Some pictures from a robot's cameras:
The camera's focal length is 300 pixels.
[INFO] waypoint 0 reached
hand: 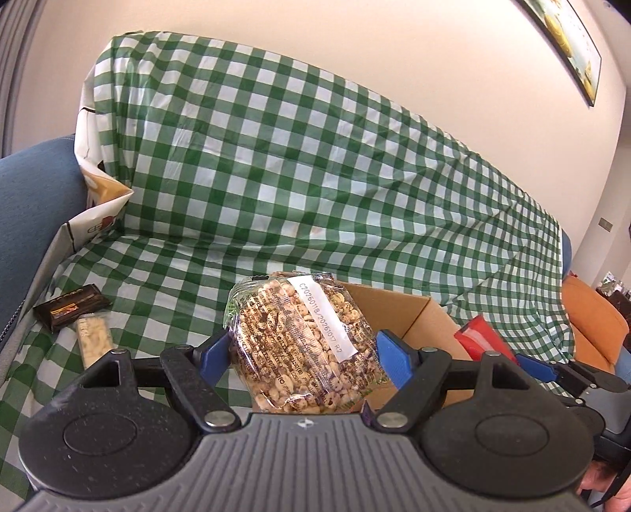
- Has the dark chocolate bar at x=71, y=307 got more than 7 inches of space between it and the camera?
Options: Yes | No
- Yes
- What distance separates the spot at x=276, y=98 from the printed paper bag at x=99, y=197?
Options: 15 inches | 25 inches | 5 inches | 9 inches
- 15 inches
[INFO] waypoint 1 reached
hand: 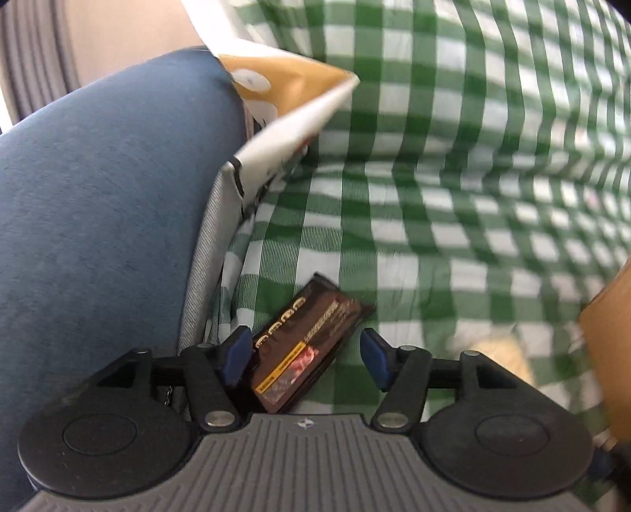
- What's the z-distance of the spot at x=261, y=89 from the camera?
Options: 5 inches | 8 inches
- 8 inches
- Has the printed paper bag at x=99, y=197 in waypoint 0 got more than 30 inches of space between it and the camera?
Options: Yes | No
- No
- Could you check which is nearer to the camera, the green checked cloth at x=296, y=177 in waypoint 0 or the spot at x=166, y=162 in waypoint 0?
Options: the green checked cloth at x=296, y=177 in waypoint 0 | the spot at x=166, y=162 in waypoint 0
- the spot at x=166, y=162 in waypoint 0
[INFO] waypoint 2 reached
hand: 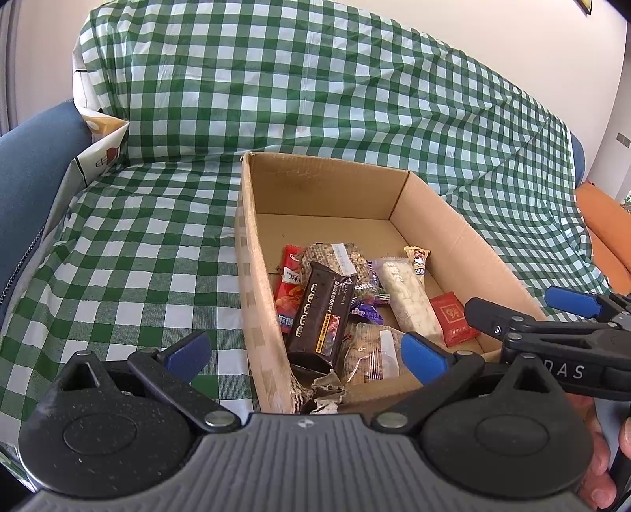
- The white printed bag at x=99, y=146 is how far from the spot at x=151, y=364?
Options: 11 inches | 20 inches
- 20 inches
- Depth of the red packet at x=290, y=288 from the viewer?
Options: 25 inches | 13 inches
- 13 inches
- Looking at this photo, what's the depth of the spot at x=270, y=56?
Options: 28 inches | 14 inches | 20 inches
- 20 inches
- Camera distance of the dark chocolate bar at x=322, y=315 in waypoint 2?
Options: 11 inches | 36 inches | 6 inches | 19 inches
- 11 inches
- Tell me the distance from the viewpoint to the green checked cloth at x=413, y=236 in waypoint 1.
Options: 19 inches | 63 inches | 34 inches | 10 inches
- 10 inches
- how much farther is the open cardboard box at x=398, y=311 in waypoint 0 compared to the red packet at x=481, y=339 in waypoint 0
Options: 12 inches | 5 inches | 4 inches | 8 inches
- 8 inches
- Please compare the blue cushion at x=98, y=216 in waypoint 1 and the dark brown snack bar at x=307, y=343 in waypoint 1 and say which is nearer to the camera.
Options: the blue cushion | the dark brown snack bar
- the blue cushion
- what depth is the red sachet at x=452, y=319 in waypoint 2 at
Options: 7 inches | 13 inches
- 13 inches
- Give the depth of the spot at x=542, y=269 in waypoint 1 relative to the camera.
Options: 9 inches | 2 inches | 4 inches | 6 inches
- 9 inches
